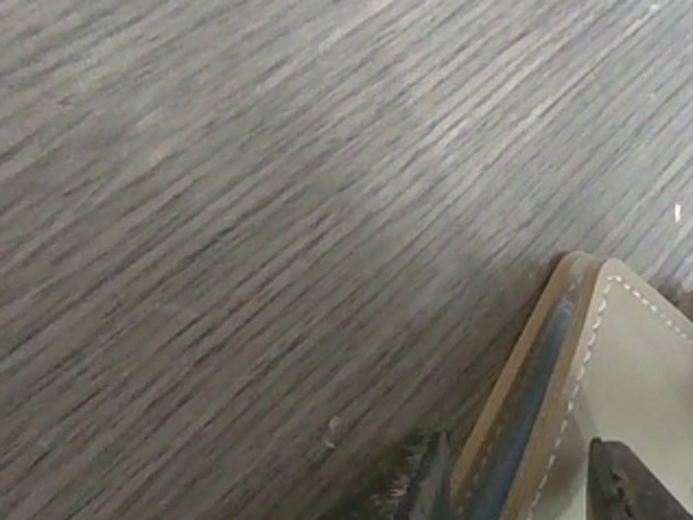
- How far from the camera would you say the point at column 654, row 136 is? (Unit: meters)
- 0.180 m.
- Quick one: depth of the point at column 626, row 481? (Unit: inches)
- 4.3 in.
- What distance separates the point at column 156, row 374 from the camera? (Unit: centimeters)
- 12.0 cm.
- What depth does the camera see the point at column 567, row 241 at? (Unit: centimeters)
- 16.7 cm.
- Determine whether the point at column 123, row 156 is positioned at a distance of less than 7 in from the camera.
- Yes.
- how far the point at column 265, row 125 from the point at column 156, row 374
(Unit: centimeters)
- 3.4 cm.
